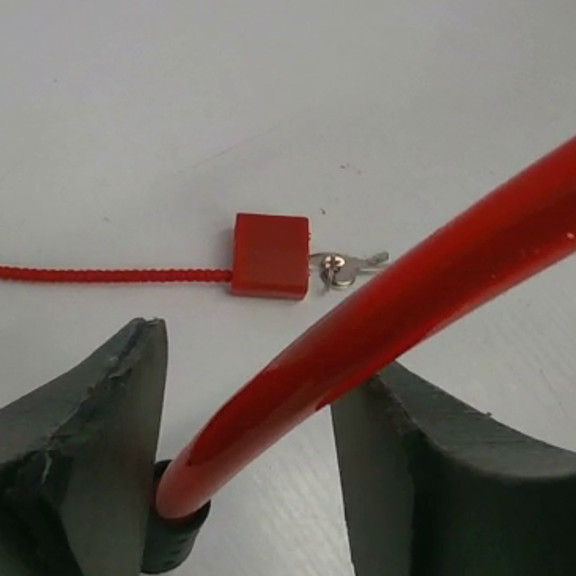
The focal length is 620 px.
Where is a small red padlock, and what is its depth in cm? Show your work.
Location: (271, 255)
Edge pixels: (269, 296), (274, 216)
Size in pixels = sqrt((274 - 269)**2 + (296 - 216)**2) = 80 px
Physical size ~ 3.3 cm
Depth = focal length * physical size / size in pixels = 620 * 3.3 / 80 = 25.6 cm
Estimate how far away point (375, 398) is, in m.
0.096
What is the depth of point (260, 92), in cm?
30.5
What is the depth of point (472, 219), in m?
0.083
